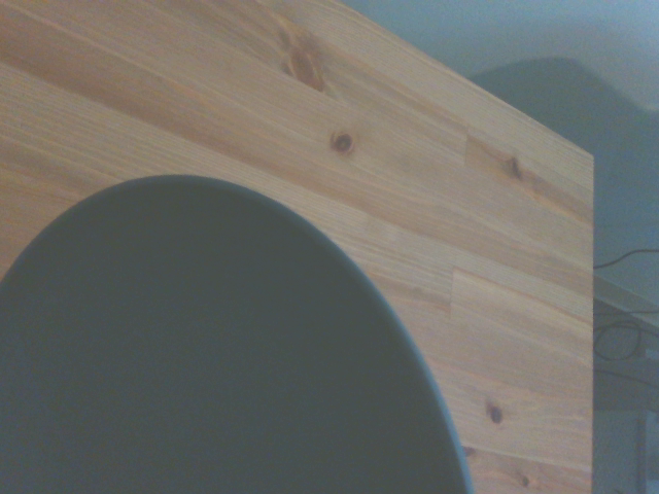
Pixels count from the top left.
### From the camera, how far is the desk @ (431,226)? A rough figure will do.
51 centimeters

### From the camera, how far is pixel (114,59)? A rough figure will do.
39 centimeters

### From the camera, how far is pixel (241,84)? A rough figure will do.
43 centimeters

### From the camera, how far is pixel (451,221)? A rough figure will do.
52 centimeters

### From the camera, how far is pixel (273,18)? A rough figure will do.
46 centimeters

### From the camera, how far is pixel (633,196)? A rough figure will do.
123 centimeters

